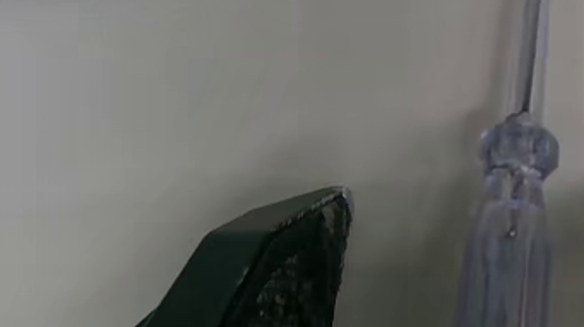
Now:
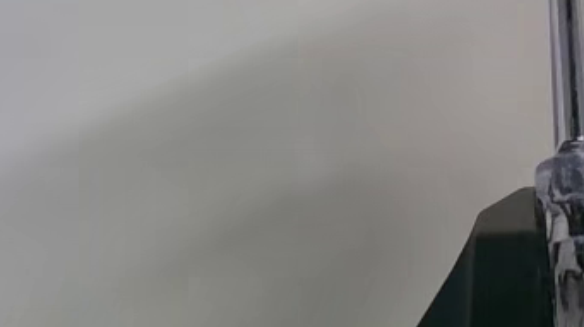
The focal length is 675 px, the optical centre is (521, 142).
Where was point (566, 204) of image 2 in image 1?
on the gripper
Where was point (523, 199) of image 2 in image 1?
on the gripper
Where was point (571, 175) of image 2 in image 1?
on the gripper
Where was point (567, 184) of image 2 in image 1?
on the gripper
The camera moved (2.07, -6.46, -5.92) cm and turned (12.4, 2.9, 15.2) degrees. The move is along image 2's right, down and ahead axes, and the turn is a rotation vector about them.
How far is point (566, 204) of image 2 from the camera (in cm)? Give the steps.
Match in image 1: it moves with the camera, so can't triangulate
Depth by eye ≈ 8.9 cm
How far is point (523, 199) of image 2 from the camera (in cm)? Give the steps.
Match in image 1: it moves with the camera, so can't triangulate
Depth by eye ≈ 9.5 cm
